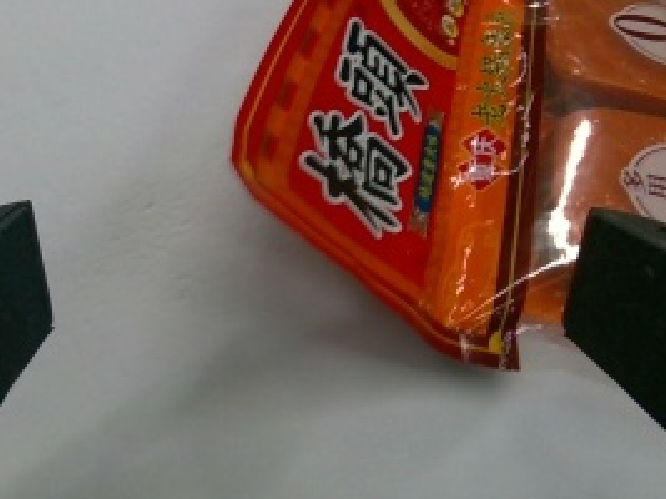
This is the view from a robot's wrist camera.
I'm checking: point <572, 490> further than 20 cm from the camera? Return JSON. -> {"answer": false}
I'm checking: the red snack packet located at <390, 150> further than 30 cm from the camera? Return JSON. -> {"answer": false}
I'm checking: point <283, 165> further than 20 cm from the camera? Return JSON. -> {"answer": false}
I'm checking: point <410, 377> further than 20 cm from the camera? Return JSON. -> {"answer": false}
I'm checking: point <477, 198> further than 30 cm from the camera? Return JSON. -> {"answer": false}
